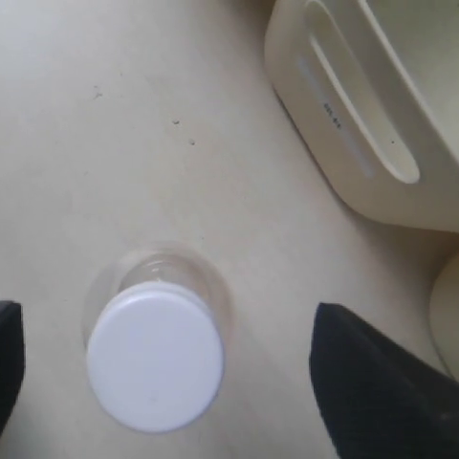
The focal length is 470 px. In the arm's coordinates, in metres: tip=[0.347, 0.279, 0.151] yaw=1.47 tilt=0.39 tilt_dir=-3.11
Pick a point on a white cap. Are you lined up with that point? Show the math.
White cap: pixel (154, 356)
Where the gripper would land: (171, 326)
Offset right in the image ≈ -0.004 m
Offset up in the image ≈ -0.007 m
Image right, in the arm's axes = (cos(yaw), sin(yaw)) = (cos(1.47), sin(1.47)) = (0.101, 0.995)
Image up, in the arm's axes = (-sin(yaw), cos(yaw)) = (-0.995, 0.101)
Move = offset right · image right + offset up · image up = -0.004 · (0.101, 0.995) + (-0.007) · (-0.995, 0.101) = (0.007, -0.005) m
Goal = tip + move = (0.347, 0.279) + (0.007, -0.005) = (0.354, 0.274) m
Distance to move = √(0.007² + (-0.005)²) = 0.009 m
Lined up (within 0.02 m)? 0.009 < 0.02, so yes
